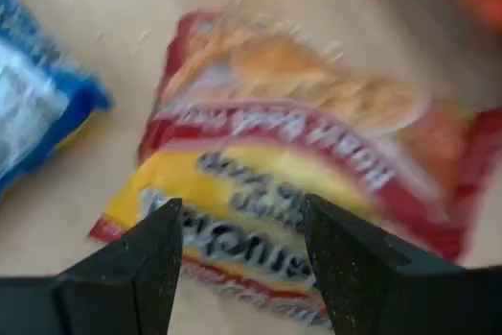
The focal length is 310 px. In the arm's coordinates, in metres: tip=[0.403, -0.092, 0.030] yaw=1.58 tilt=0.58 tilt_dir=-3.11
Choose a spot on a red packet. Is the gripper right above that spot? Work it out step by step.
Red packet: pixel (290, 172)
Where the gripper would land: (242, 216)
Error right in the image ≈ 0.017 m
Error up in the image ≈ 0.015 m
Image right, in the arm's axes = (cos(yaw), sin(yaw)) = (cos(1.58), sin(1.58)) = (-0.009, 1.000)
Image up, in the arm's axes = (-sin(yaw), cos(yaw)) = (-1.000, -0.009)
Move = error right × image right + error up × image up = 0.017 × (-0.009, 1.000) + 0.015 × (-1.000, -0.009) = (-0.015, 0.017) m
Goal = tip + move = (0.403, -0.092) + (-0.015, 0.017) = (0.388, -0.075) m
Distance to move = √((-0.015)² + 0.017²) = 0.023 m
Lined up (within 0.02 m)? 0.023 ≥ 0.02, so no
